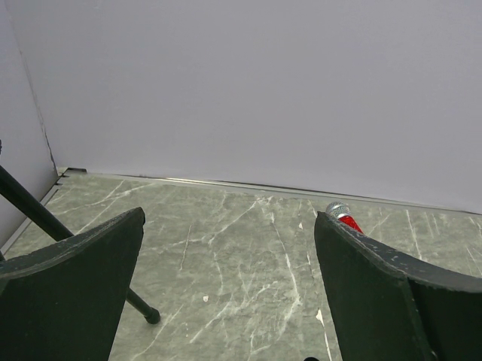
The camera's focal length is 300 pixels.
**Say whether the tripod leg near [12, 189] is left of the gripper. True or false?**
True.

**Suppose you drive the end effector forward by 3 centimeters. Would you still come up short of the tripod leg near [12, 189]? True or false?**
True.

